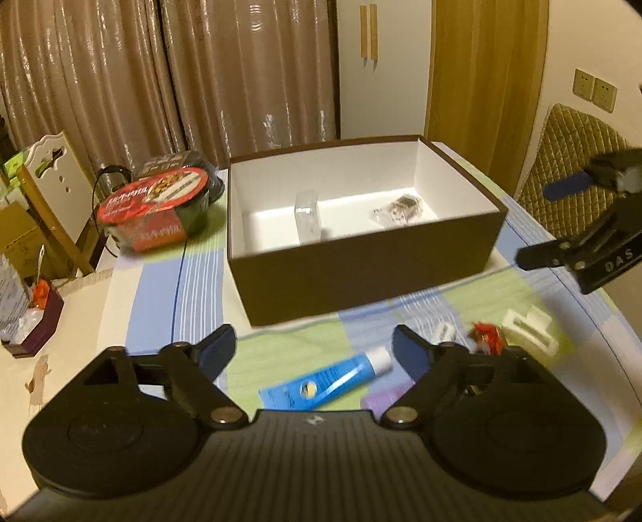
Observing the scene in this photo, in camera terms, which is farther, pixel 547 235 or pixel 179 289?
pixel 547 235

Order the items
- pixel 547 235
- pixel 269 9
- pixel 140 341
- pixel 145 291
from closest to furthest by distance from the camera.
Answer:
pixel 140 341 → pixel 145 291 → pixel 547 235 → pixel 269 9

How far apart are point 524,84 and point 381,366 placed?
997 mm

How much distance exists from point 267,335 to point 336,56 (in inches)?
54.31

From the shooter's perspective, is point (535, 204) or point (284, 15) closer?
point (535, 204)

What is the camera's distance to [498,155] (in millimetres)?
858

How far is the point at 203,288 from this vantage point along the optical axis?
1.316ft

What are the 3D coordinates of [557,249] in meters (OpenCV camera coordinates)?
(0.155, -0.004, 0.145)

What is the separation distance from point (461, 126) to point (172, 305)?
86.0 centimetres

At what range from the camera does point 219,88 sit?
1.233m

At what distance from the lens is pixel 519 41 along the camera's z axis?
57.0 cm

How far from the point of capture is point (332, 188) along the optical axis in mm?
523

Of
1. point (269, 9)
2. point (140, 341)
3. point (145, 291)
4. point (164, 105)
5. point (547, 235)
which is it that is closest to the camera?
point (140, 341)

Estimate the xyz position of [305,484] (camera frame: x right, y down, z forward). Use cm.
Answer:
(-0.2, 4.0, 4.1)

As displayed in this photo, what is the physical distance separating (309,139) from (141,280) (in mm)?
1307

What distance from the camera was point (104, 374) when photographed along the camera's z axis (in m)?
0.072

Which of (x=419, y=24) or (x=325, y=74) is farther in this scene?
(x=325, y=74)

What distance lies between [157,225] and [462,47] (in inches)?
32.81

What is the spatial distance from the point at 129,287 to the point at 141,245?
7.5cm

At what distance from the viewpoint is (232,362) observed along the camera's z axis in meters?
0.317

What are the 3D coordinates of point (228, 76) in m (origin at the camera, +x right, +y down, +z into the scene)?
(-0.418, -0.867, 1.215)

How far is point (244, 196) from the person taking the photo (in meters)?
0.495

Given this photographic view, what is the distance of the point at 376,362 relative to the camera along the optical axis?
0.284 m
